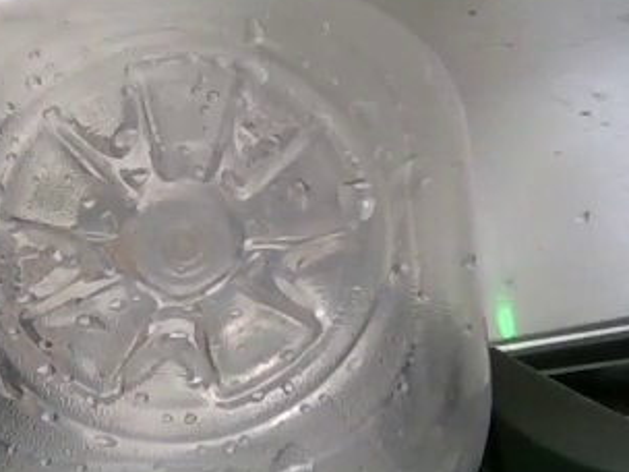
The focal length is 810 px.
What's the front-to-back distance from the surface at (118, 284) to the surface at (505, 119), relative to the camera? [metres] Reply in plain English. Looks like 0.132 m.
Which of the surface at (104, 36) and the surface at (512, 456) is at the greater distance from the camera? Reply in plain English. Looks like the surface at (104, 36).
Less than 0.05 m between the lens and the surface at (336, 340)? nope
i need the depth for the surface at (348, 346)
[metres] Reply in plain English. Roughly 0.096 m from the viewpoint.
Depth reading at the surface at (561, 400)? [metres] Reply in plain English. Looks like 0.093 m.
